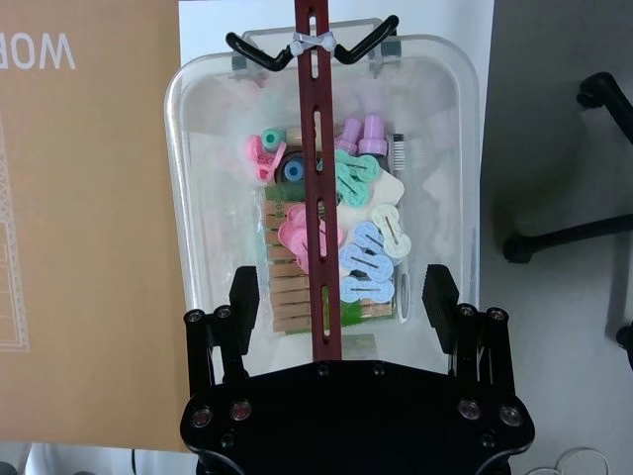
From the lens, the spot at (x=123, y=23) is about 42 cm away.
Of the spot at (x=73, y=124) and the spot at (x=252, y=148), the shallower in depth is the spot at (x=252, y=148).
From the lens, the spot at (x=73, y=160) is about 45 cm away.
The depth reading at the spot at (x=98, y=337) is 49 cm.
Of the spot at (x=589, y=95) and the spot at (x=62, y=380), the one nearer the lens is the spot at (x=62, y=380).
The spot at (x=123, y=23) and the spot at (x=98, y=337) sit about 37 cm from each other.
